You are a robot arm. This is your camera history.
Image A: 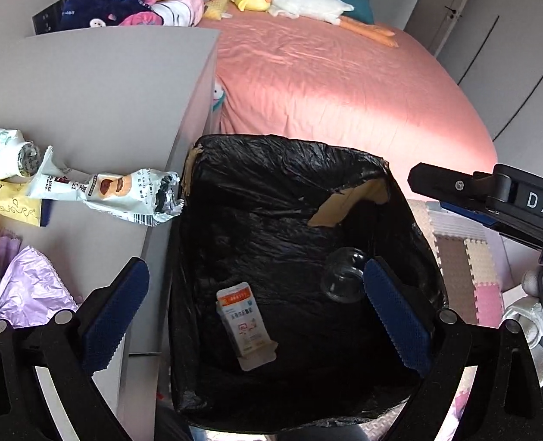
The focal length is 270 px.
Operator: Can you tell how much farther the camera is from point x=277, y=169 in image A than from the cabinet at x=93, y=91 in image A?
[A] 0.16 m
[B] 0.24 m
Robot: A
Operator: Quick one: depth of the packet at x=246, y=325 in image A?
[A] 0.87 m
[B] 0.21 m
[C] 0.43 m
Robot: C
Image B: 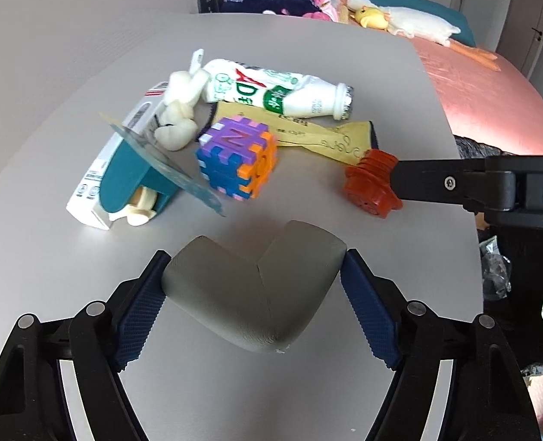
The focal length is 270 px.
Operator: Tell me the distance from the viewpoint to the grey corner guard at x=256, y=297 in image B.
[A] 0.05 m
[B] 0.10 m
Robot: B
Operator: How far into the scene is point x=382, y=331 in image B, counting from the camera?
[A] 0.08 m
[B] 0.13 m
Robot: A
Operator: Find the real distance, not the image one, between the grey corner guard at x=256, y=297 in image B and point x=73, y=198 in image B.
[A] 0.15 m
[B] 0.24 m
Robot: A
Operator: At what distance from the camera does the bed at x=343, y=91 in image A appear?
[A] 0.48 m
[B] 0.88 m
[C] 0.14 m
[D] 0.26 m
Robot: B
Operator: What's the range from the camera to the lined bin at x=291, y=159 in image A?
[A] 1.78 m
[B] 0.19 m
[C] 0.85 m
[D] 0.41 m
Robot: D
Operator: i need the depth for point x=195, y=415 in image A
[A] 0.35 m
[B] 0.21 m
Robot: B
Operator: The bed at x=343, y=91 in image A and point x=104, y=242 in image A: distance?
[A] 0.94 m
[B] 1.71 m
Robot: A
